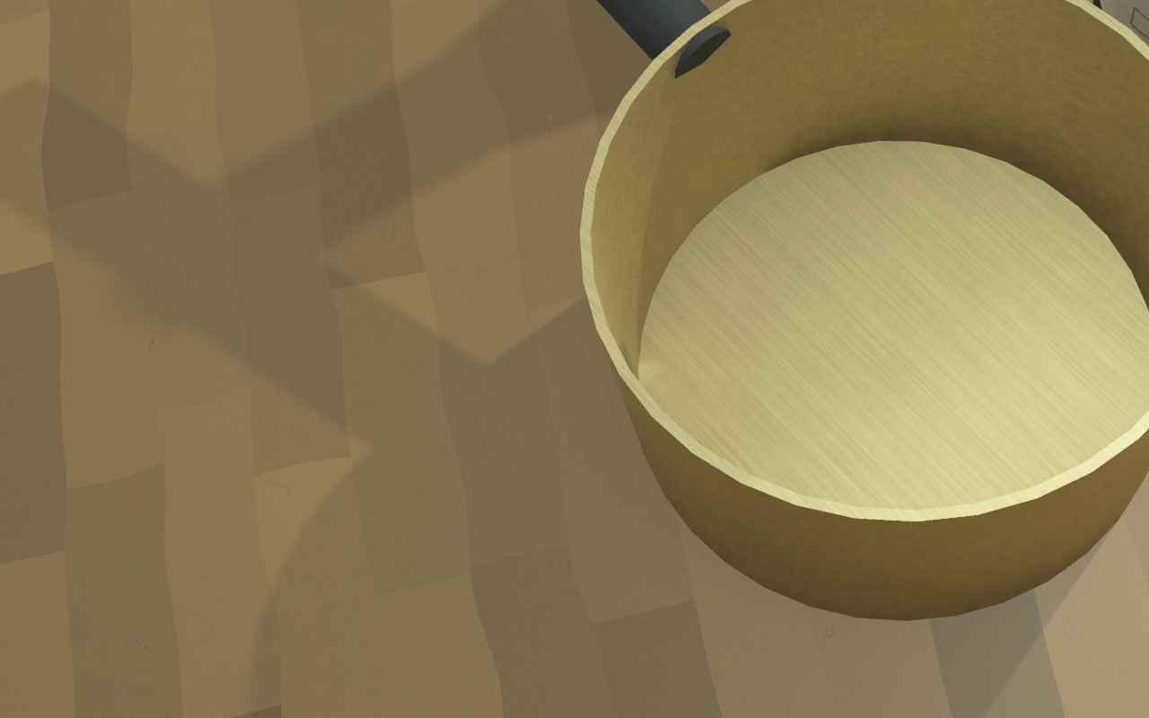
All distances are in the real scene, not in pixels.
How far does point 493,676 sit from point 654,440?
10.0 centimetres

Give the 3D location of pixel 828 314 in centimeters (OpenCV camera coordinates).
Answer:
(8.1, -1.4, 55.5)

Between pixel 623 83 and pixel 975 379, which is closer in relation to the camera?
pixel 975 379

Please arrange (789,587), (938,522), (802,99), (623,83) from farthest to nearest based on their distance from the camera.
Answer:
(623,83) → (802,99) → (789,587) → (938,522)

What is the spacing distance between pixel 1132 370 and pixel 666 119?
0.161 m

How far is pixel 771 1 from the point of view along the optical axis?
504mm

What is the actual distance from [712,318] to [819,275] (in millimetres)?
37

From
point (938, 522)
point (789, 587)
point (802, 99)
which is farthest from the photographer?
point (802, 99)

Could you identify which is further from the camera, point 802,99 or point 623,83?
point 623,83

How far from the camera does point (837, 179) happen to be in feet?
1.887

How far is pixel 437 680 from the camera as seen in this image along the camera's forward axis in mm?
528

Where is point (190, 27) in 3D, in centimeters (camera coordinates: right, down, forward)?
(-14.1, -12.2, 64.6)

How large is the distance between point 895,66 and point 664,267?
9.6 cm

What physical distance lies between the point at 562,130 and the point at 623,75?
0.029m

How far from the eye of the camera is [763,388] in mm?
548

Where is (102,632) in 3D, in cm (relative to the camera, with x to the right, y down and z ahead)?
(-14.8, 8.6, 55.1)

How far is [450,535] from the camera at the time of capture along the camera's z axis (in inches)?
21.55

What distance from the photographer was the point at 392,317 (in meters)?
0.583

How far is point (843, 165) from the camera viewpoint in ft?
1.893

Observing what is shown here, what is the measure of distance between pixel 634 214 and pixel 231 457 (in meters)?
0.156

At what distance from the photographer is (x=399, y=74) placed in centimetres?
62.4

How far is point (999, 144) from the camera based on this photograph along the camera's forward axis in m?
0.562
